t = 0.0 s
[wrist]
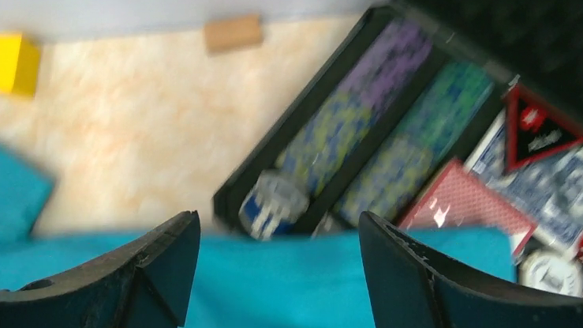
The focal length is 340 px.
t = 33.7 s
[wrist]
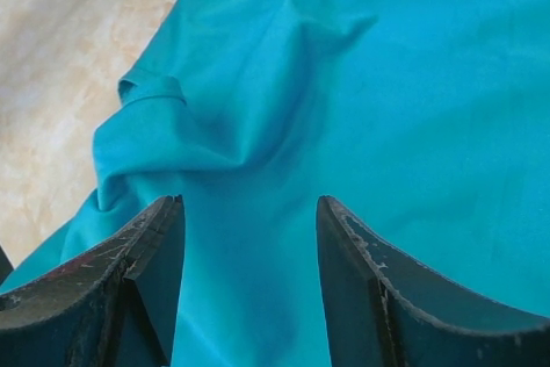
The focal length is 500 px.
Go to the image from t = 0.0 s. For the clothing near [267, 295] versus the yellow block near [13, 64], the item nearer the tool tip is the clothing.
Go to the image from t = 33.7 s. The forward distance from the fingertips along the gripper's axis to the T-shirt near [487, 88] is 14 cm.
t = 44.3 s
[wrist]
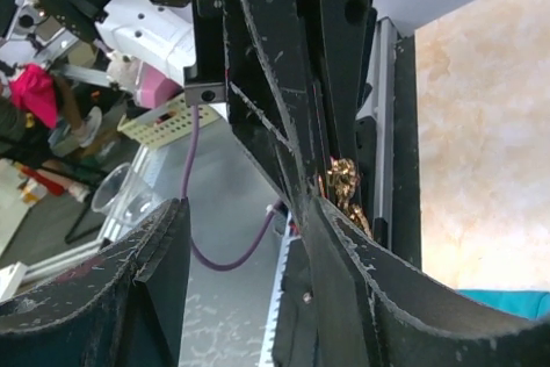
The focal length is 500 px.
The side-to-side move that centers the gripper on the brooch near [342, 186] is 3 cm to the right.
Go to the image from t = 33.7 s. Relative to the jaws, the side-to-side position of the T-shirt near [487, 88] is 14 cm to the right.
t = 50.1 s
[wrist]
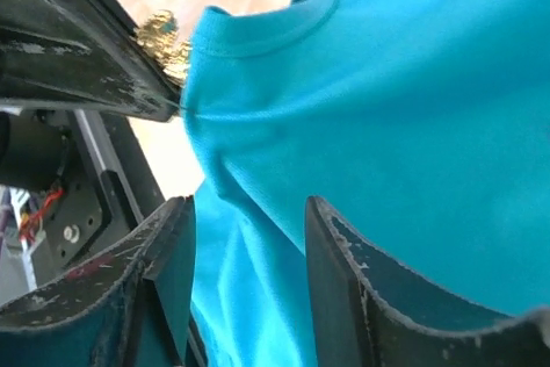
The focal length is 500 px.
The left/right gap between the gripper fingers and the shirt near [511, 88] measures 11 cm to the right.
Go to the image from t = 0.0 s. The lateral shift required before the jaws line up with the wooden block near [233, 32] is 4 cm to the left.
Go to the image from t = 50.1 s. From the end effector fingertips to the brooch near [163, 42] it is 7 cm.
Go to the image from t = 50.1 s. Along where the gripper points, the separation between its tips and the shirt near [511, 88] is 8 cm.
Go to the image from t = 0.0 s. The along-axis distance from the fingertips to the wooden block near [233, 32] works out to 21 cm.
